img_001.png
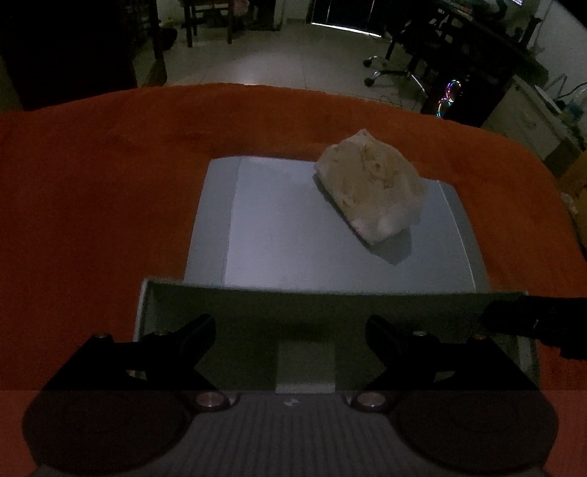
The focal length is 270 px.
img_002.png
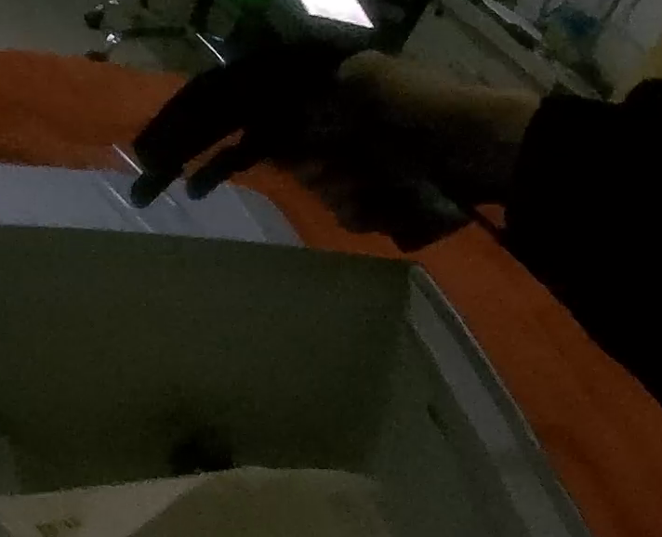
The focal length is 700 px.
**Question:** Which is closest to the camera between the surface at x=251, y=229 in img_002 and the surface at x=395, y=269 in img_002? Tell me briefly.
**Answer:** The surface at x=395, y=269 in img_002.

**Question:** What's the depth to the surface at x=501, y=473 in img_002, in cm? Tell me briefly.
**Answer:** I'd say 27.9 centimetres.

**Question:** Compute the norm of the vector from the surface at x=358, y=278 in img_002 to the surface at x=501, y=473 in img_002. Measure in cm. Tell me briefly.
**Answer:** approx 11.2 centimetres

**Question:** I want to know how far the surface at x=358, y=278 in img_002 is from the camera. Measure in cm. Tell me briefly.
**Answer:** It's roughly 33.3 centimetres from the lens.

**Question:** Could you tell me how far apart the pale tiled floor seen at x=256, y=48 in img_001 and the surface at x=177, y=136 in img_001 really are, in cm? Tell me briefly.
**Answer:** Around 172.2 centimetres, point to point.

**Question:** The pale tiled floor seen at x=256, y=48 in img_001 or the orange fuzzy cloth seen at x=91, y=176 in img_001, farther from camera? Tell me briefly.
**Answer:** That would be the pale tiled floor.

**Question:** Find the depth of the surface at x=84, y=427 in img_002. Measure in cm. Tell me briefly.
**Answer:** Depth: 31.4 centimetres.

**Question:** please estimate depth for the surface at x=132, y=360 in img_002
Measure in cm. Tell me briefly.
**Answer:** I'd estimate 30.3 centimetres.

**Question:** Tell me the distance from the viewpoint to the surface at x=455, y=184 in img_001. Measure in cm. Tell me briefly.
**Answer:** Its depth is about 44.1 centimetres.

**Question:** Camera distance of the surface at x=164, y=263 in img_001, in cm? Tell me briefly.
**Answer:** It's roughly 31.4 centimetres from the lens.

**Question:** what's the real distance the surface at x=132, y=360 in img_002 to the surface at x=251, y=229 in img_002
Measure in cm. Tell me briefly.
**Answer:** About 26.1 centimetres apart.

